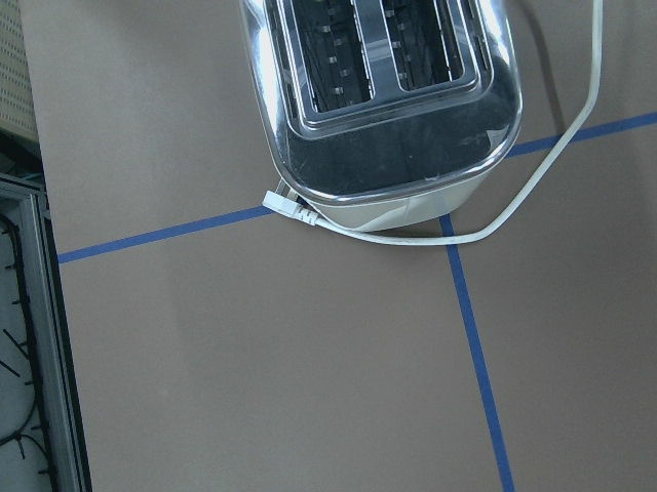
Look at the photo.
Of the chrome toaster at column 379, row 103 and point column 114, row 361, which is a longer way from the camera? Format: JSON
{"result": "point column 114, row 361"}
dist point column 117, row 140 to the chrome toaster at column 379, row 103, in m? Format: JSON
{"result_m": 0.335}
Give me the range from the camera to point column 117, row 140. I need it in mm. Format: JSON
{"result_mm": 496}
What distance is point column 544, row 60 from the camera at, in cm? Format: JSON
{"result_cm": 43.9}
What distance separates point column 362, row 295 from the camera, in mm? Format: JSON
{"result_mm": 448}
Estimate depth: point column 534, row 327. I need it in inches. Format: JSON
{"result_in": 16.7}
